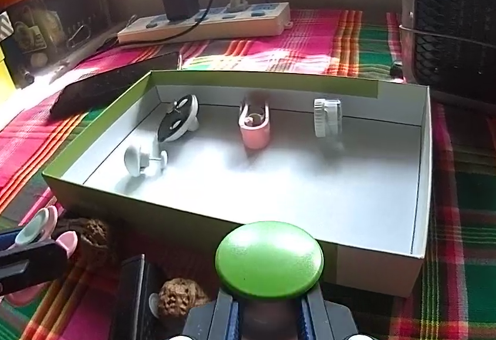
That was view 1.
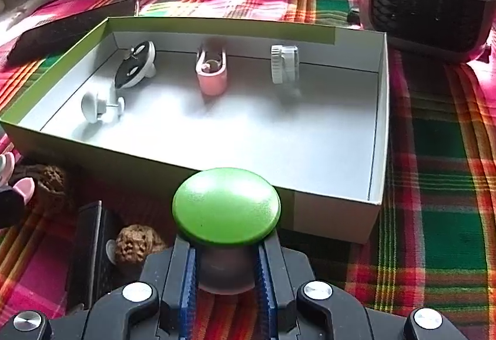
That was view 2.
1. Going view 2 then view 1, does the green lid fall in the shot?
yes
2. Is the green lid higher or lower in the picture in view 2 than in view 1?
higher
